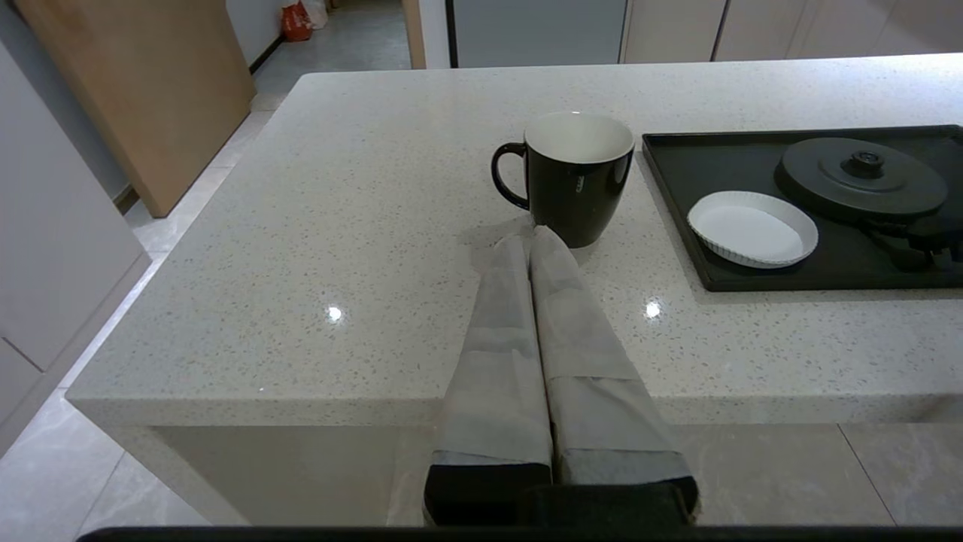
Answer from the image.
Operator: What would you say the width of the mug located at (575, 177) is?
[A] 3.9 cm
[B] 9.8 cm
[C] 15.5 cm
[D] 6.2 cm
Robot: [B]
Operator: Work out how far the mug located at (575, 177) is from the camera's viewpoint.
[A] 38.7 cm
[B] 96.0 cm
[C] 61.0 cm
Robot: [A]
